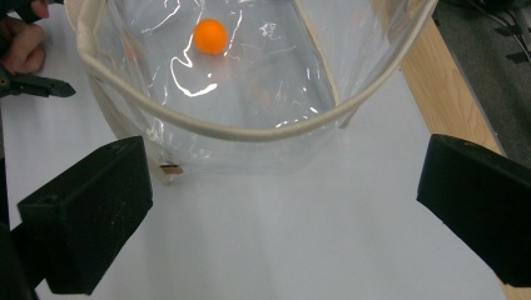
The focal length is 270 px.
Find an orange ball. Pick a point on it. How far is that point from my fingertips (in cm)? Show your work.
Where the fingertips would meet: pixel (286, 165), depth ≈ 11.2 cm
Orange ball: pixel (209, 31), depth ≈ 33.0 cm
Forward = object depth - fingertip depth = 33.0 - 11.2 = 21.8 cm
Right of the fingertips ≈ -7.6 cm
Down from the fingertips ≈ -15.0 cm
Straight-line distance = √(forward² + right² + down²) = √(21.8² + (-7.6)² + (-15.0)²) = 27.5 cm
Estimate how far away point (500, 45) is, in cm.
124.6
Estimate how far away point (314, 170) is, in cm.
32.4
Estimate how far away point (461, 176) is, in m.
0.074
